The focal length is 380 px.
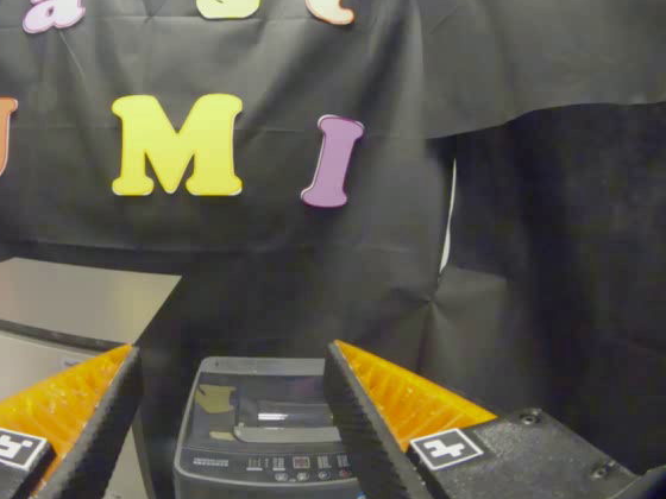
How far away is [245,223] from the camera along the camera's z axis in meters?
1.030

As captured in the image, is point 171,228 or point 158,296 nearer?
point 158,296

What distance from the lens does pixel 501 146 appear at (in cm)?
87.9

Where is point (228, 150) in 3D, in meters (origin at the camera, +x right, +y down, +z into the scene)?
(-0.271, -0.302, 0.959)

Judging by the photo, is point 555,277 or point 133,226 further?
point 133,226

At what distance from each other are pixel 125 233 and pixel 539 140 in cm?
109.9

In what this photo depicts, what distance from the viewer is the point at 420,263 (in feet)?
3.585

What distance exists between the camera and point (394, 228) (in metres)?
1.093

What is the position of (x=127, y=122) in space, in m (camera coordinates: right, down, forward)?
(-0.535, -0.383, 0.858)

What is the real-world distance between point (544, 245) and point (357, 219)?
0.540 m

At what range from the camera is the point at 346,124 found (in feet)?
3.357

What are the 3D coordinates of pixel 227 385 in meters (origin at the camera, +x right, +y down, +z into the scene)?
(-0.189, 0.314, 0.694)

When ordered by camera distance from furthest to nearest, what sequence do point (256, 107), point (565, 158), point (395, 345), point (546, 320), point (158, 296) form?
point (395, 345) → point (256, 107) → point (546, 320) → point (565, 158) → point (158, 296)

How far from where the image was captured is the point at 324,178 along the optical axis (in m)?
1.048

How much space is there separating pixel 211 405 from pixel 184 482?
197 mm

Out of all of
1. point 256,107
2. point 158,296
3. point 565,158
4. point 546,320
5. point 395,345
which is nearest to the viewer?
point 158,296

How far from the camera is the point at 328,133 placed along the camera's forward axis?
1.019 meters

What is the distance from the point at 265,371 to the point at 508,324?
602 millimetres

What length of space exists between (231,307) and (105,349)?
2.345 ft

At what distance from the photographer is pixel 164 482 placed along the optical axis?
1.764 ft

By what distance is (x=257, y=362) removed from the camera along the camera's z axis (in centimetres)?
75.7

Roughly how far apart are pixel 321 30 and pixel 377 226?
67.6 cm
